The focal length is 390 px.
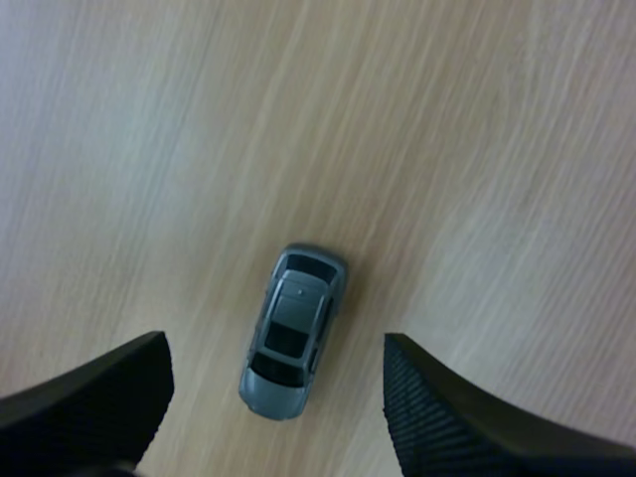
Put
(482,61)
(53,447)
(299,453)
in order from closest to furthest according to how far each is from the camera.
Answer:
(53,447)
(482,61)
(299,453)

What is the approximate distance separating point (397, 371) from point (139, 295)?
11.0 cm

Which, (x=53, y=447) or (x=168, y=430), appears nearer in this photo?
(x=53, y=447)

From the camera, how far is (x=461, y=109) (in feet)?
0.461

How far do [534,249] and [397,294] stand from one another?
5.4cm

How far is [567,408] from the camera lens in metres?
0.154

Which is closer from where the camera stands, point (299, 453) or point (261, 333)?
point (261, 333)

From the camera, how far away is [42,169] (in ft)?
0.498

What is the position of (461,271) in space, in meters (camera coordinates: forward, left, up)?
(0.149, -0.055, -0.011)

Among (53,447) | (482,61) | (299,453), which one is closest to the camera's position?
(53,447)

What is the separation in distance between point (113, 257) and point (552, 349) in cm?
17.9

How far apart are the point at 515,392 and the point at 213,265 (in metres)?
0.132

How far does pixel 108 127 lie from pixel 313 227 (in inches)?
3.47

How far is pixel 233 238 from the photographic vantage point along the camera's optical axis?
151 mm

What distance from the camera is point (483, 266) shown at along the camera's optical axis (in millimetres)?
148

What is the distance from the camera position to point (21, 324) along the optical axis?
161 mm

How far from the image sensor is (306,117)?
0.471 feet

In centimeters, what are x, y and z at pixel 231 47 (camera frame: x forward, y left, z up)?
(14.2, 3.3, 7.2)

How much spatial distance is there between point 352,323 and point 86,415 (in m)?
0.098

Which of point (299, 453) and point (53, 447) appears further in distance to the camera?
point (299, 453)

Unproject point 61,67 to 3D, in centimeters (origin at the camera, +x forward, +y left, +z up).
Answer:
(14.6, 9.9, 6.7)

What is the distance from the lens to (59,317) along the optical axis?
16.0 cm

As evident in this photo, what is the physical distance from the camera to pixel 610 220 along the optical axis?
0.143 metres
